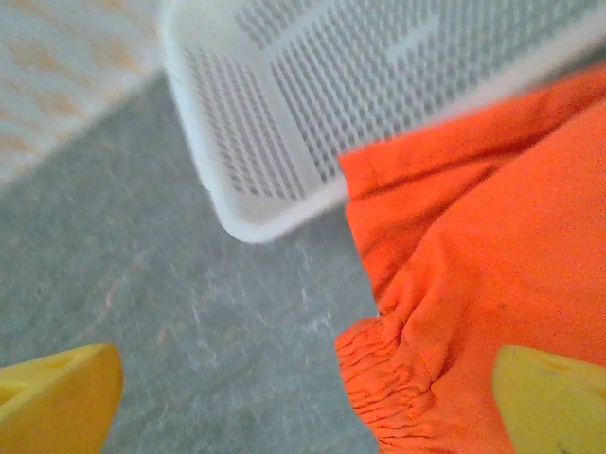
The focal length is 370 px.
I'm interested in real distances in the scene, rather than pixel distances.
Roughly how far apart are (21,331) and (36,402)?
0.663 m

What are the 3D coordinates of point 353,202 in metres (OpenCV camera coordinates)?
(0.025, -0.011, 0.199)

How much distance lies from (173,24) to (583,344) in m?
0.371

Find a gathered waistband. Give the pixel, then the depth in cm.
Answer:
(388, 378), 17.3 cm

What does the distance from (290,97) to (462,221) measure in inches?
9.93

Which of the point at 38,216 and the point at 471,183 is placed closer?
the point at 471,183

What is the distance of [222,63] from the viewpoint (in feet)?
1.149

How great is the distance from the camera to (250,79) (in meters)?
0.371

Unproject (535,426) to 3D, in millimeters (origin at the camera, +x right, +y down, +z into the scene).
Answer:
(49, 43, 78)

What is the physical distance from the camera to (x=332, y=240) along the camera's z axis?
328 millimetres

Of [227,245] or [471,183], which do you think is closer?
[471,183]

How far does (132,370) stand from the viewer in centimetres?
43.4

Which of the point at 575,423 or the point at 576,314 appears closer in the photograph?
the point at 575,423

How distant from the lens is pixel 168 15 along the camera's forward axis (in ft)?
1.080

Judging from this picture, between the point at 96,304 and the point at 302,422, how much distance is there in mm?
334

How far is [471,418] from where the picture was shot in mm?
163

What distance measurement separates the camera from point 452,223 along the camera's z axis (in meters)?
0.172

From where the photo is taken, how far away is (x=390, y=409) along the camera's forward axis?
0.566 ft
